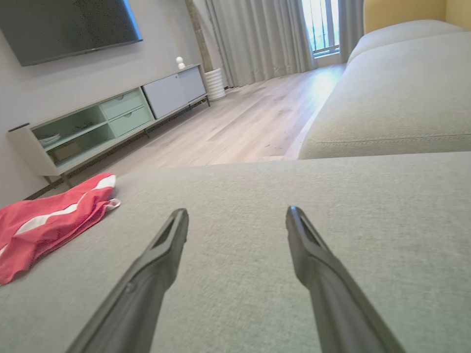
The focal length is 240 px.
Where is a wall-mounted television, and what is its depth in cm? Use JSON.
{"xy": [55, 30], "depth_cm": 180.5}
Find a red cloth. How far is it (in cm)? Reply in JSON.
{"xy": [33, 226], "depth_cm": 34.8}
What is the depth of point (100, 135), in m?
2.08
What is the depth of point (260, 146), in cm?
145.3
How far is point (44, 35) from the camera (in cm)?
175.2
